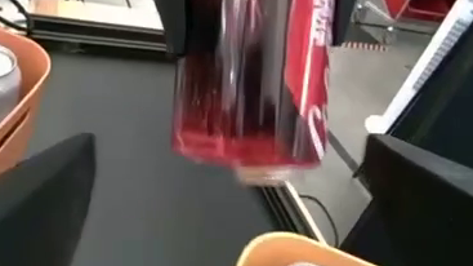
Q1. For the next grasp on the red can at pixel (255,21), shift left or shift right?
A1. right

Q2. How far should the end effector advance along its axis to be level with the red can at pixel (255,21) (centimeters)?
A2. 5.6 centimeters

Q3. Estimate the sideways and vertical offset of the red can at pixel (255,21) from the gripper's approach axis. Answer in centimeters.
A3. right by 1.4 centimeters, up by 2.2 centimeters

